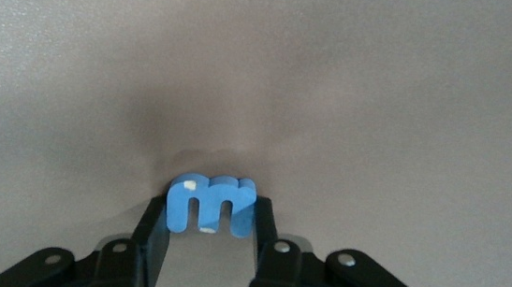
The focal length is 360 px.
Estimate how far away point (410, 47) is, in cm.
14.5
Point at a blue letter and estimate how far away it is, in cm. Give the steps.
Pixel: (211, 204)
Opposite edges: (166, 201), (253, 208)
Apparent size = sqrt((253 - 166)**2 + (208 - 201)**2) = 87 px
Actual size ~ 3.6 cm
Depth = focal length * actual size / apparent size = 360 * 3.6 / 87 = 14.9 cm
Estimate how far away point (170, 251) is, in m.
0.160
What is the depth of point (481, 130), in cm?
15.4
